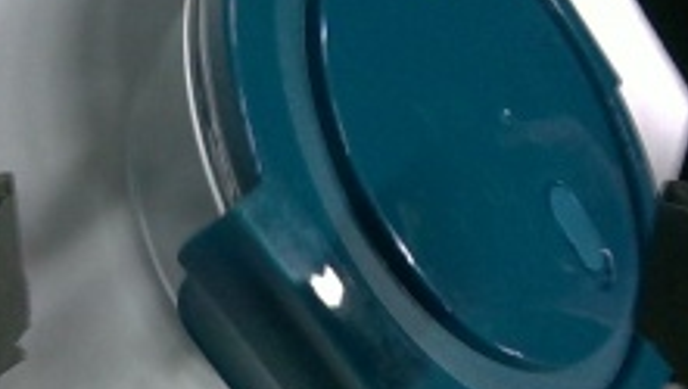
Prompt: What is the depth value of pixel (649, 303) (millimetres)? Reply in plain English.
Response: Somewhere near 94mm.

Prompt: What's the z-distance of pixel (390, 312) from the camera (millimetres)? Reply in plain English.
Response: Somewhere near 115mm.

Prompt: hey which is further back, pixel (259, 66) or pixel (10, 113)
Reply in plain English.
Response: Probably pixel (10, 113).

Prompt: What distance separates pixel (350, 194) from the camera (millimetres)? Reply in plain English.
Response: Maybe 118mm.

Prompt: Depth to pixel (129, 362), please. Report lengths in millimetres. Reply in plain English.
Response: 146mm or so.

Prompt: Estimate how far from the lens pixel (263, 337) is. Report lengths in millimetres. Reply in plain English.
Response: The camera is 107mm from pixel (263, 337).

